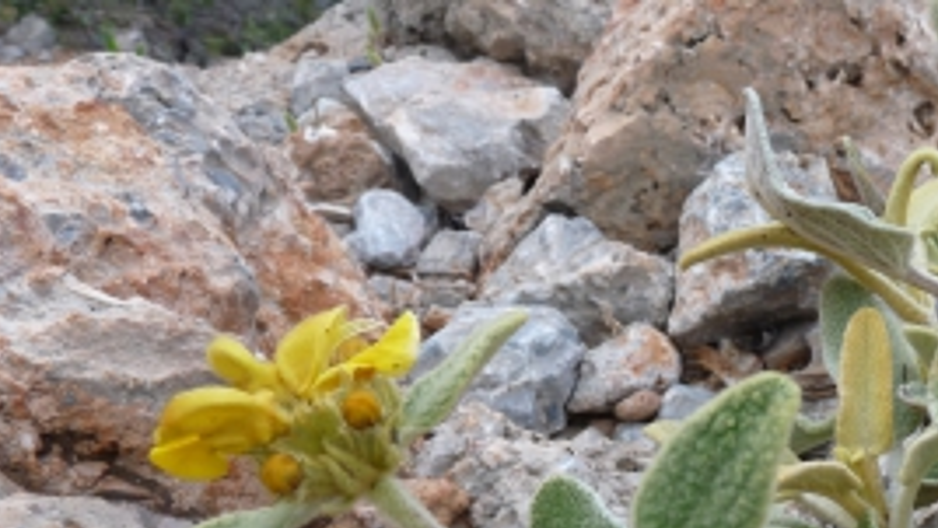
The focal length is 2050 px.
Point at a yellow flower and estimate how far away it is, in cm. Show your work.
Location: (274, 389)
Opposite edges: (152, 456), (414, 319)
Span in the image = √((414 − 152)² + (456 − 319)²) = 296 px
True span ≈ 5.5 cm
Depth = focal length × true span ÷ span in the image = 2050 × 5.5 ÷ 296 = 38.1 cm
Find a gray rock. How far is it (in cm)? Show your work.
Location: (460, 124)
Opposite edges: (351, 99), (551, 141)
Span in the image = √((551 − 351)² + (141 − 99)²) = 204 px
True span ≈ 9.8 cm
Depth = focal length × true span ÷ span in the image = 2050 × 9.8 ÷ 204 = 98.5 cm
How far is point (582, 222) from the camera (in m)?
0.818
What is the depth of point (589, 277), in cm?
76.1
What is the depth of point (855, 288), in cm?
59.4
